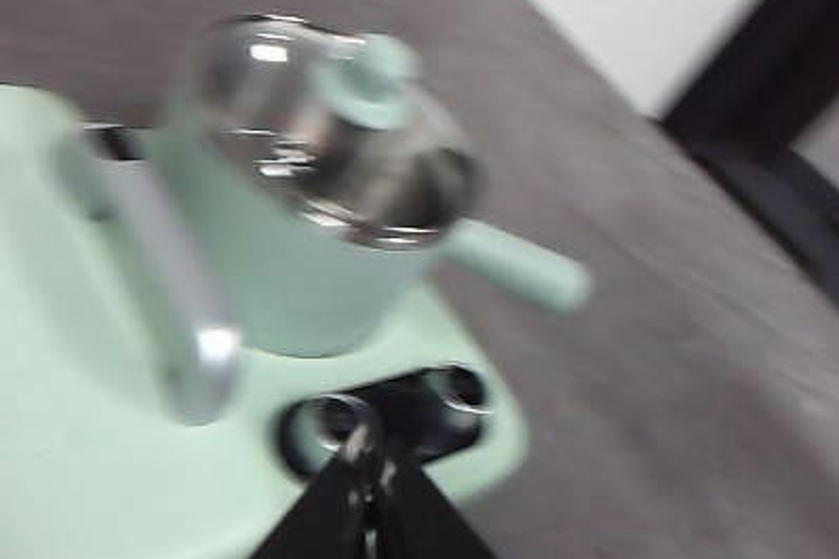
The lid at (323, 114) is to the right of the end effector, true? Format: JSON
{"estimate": false}

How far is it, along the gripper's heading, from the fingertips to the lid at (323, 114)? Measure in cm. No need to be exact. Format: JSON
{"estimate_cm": 33}

